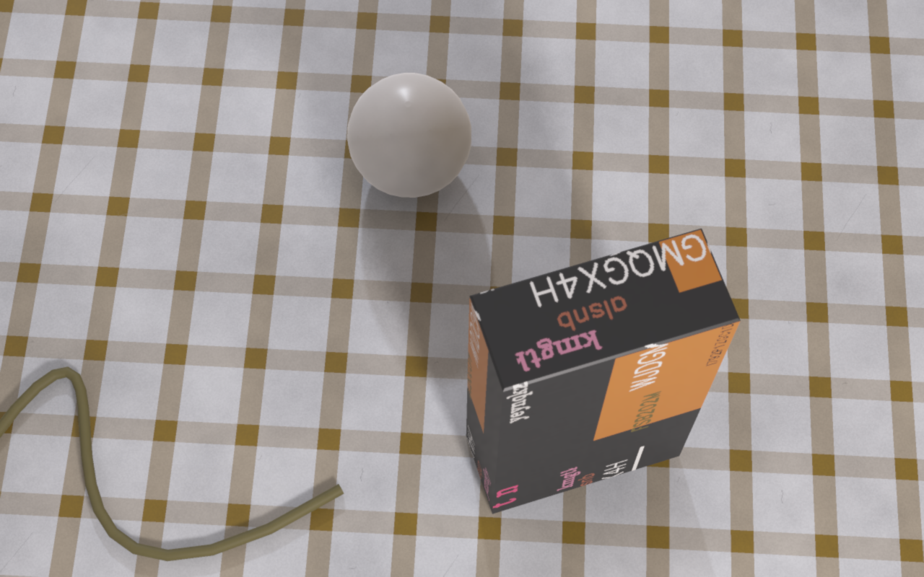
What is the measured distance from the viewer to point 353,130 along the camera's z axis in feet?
2.282

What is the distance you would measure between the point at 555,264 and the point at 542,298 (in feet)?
0.592

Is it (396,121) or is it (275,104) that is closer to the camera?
(396,121)

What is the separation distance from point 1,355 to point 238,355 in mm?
106

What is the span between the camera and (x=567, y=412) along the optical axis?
22.33 inches

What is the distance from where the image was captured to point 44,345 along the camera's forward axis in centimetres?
69.8

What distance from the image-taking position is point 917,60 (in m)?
0.759

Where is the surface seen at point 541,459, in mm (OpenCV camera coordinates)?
(32, 68, 614)

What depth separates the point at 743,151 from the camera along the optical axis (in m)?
0.739

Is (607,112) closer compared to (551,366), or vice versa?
(551,366)

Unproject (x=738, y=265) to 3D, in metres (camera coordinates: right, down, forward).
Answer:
(0.127, -0.010, 0.715)

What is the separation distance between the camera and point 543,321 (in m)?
0.532

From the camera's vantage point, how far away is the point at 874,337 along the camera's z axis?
70.1cm

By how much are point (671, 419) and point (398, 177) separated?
16.6 cm

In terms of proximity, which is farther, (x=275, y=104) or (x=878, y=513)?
(x=275, y=104)

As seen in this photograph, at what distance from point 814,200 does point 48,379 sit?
1.182ft

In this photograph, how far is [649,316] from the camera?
0.533 metres

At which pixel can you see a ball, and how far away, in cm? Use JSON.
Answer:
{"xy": [409, 135], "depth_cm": 68.1}
